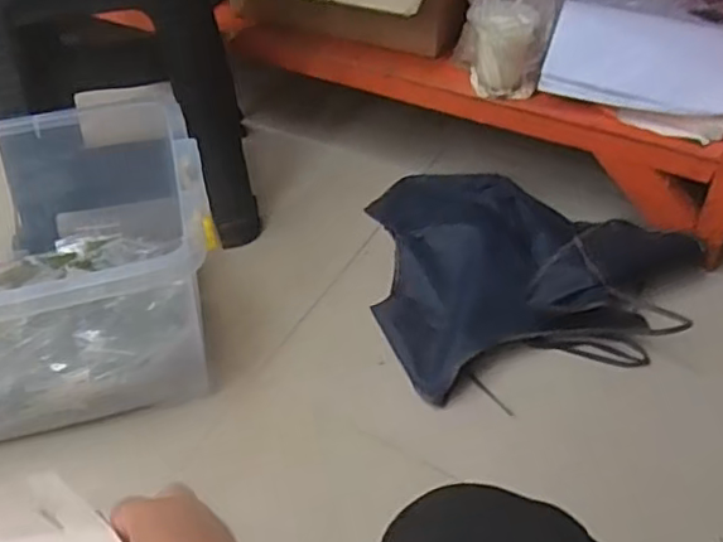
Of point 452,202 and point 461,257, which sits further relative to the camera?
point 452,202

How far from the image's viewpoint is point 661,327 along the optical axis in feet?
3.272

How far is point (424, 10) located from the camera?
1.188m

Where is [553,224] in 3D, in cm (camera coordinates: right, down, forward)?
(27.8, -6.8, 109.6)

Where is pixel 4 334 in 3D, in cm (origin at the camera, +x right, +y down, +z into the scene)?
(-45.1, 8.1, 91.3)

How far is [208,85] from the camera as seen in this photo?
1.140 m

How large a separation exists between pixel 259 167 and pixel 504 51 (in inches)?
20.02

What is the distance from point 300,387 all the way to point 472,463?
0.806ft

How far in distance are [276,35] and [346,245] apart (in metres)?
0.440

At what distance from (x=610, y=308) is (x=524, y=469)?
243 millimetres

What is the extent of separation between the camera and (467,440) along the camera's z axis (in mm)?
936

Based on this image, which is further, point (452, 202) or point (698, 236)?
point (452, 202)

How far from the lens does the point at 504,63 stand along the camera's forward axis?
1.078 m

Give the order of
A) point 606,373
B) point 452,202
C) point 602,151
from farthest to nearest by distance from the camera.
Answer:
point 452,202, point 602,151, point 606,373

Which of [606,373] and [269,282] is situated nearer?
[606,373]

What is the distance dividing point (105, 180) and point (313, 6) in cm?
47.8

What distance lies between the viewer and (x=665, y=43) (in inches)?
41.51

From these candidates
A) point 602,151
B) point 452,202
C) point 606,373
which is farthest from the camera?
point 452,202

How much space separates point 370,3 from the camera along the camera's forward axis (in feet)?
3.726

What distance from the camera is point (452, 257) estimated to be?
1.124 m

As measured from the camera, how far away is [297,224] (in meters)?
1.247

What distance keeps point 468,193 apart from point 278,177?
343 mm

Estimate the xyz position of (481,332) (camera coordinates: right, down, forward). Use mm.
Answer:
(160, 82, 1012)
